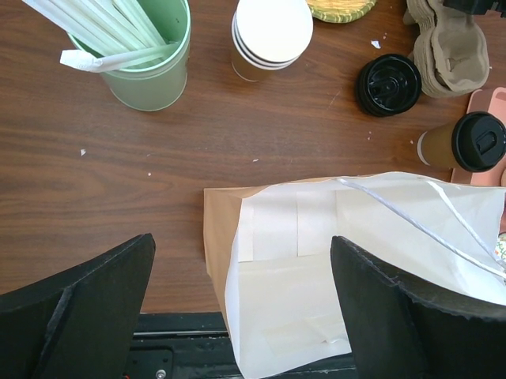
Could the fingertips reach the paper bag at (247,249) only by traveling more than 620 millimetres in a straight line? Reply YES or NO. NO
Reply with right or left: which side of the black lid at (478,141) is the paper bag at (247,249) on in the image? left
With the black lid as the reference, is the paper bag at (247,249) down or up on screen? down
